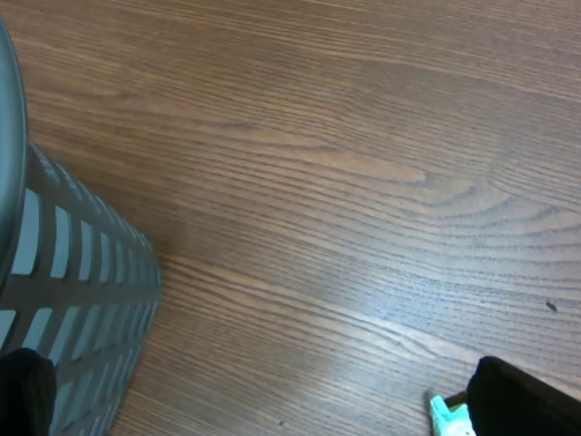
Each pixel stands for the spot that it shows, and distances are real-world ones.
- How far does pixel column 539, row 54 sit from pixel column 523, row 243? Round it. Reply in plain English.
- The direct distance between pixel column 523, row 243 and pixel column 539, row 54 works out to 16 cm.
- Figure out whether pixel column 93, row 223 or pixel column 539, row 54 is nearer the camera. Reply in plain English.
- In the comparison between pixel column 539, row 54 and pixel column 93, row 223, the closer to the camera is pixel column 93, row 223.
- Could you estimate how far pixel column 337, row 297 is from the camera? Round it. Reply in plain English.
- The range from the camera to pixel column 337, row 297 is 35 cm.
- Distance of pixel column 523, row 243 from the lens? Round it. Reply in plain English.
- The range from the camera to pixel column 523, row 243 is 35 cm.
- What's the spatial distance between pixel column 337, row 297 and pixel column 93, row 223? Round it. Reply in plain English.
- The distance from pixel column 337, row 297 to pixel column 93, row 223 is 22 cm.
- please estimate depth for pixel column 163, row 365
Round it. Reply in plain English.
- Pixel column 163, row 365 lies at roughly 34 cm from the camera.
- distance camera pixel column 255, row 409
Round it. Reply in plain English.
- The range from the camera to pixel column 255, row 409 is 33 cm.
